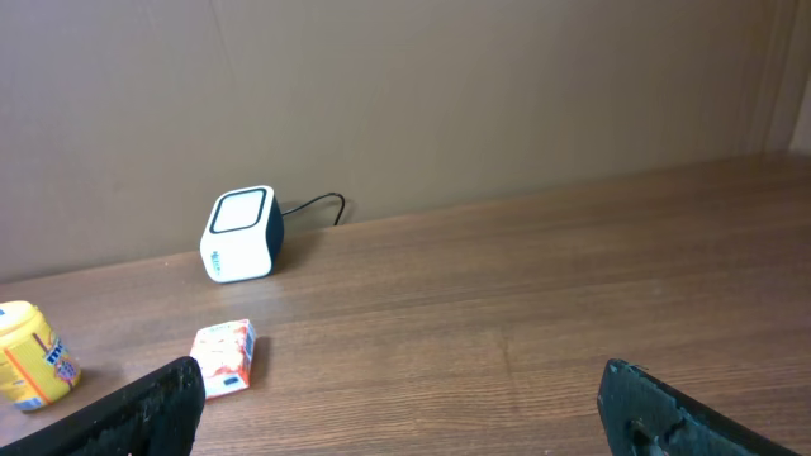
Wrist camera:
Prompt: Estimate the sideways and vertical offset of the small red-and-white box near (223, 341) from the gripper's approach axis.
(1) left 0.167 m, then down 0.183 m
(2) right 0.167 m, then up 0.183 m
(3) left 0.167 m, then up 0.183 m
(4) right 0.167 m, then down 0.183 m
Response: 1

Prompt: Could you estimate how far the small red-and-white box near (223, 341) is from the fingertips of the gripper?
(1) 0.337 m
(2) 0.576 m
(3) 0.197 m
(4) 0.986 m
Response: 1

